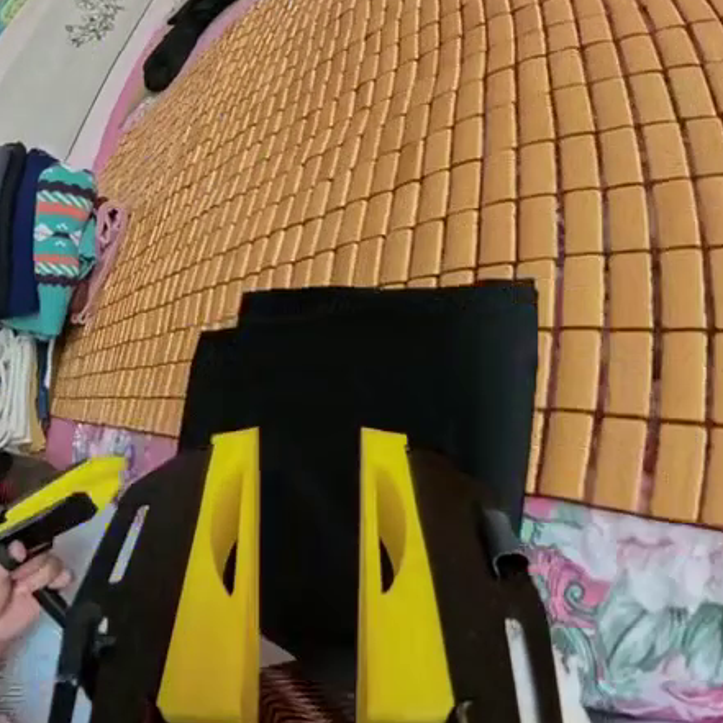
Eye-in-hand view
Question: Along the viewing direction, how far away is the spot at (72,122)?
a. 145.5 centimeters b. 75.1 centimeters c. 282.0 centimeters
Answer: a

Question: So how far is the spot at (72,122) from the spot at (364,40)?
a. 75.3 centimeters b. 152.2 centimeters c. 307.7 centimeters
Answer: b

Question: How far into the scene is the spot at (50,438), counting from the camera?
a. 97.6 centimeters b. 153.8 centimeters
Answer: a

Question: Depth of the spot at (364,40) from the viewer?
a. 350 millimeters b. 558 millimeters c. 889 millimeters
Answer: b

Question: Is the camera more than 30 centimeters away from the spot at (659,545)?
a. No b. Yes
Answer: a

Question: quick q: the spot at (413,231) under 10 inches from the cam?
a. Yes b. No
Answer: b

